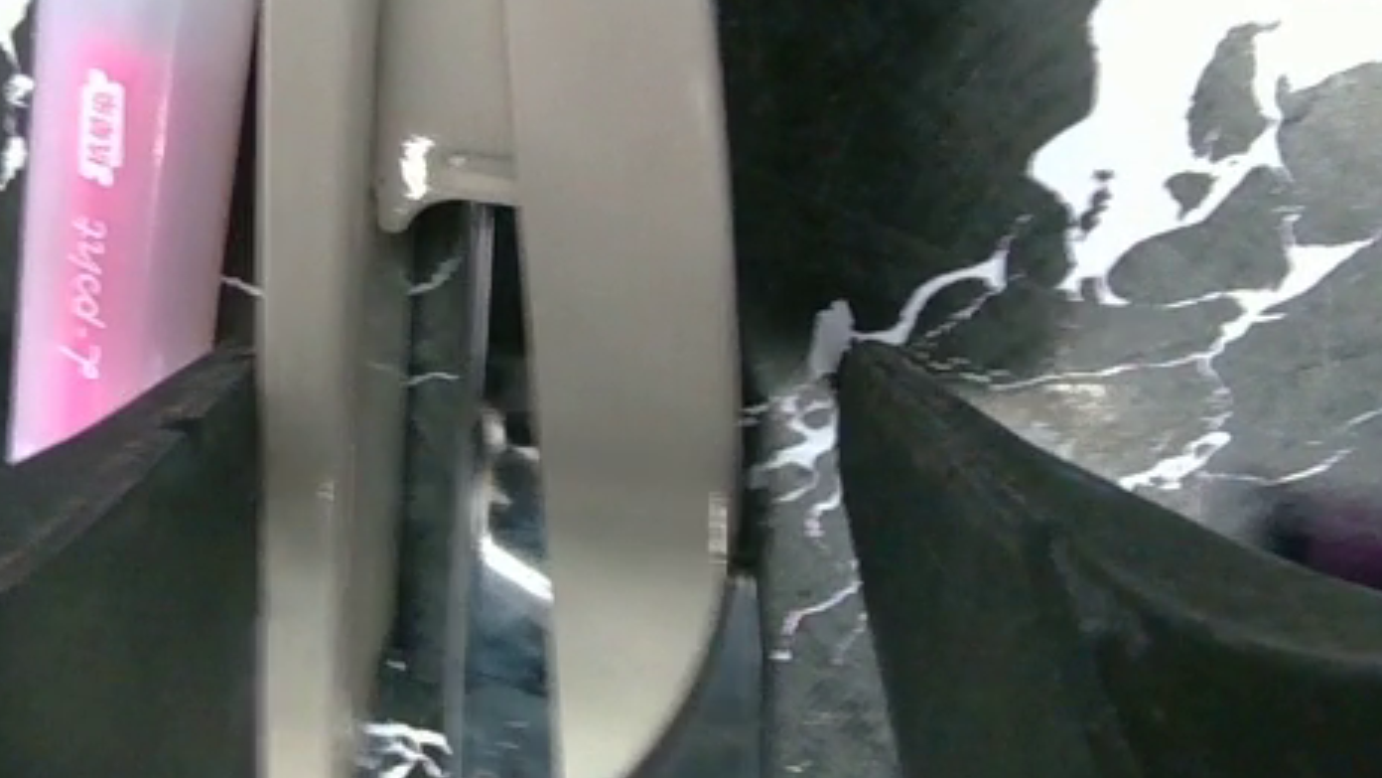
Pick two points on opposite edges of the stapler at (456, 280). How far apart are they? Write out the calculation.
Real size ≈ 4.6 cm
Endpoints: (259, 282), (730, 278)
Apparent size = √((730 - 259)² + (282 - 278)²) = 471 px
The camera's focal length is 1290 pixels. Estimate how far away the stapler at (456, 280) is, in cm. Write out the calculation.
Distance from the camera = focal length · real size / apparent size = 1290 · 4.6 / 471 = 12.6 cm
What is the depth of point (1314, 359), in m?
0.140
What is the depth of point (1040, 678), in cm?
8.4
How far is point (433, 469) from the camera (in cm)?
16.7
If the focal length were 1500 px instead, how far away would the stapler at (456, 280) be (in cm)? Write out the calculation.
Distance from the camera = focal length · real size / apparent size = 1500 · 4.6 / 471 = 14.6 cm
